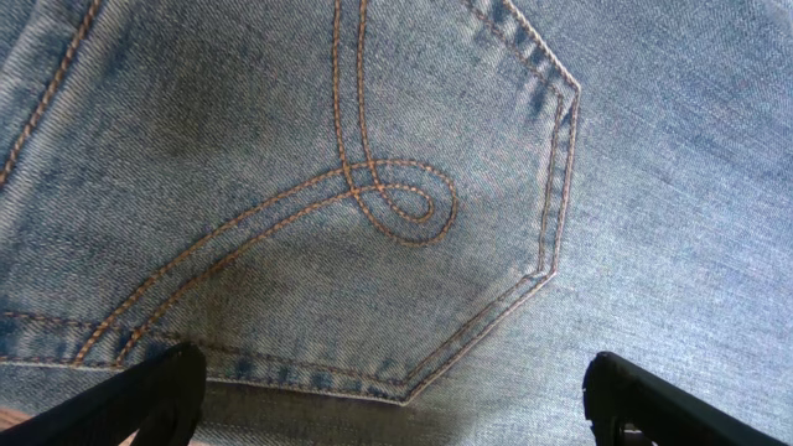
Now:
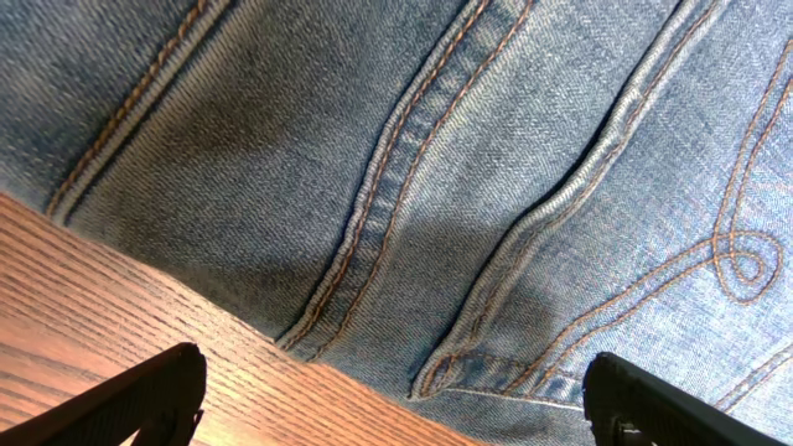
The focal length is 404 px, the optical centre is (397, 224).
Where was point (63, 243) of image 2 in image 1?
out of view
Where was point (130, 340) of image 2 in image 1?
out of view
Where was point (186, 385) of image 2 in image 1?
on the gripper
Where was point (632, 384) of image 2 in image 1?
on the gripper
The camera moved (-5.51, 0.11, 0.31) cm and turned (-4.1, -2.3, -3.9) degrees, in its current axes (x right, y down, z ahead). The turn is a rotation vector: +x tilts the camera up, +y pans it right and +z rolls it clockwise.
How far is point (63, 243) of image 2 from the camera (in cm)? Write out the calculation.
Same point in image 1: out of view, so can't triangulate
Depth ~ 12.0 cm
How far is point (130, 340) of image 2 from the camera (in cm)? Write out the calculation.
Same point in image 1: out of view, so can't triangulate
Depth ~ 13.3 cm
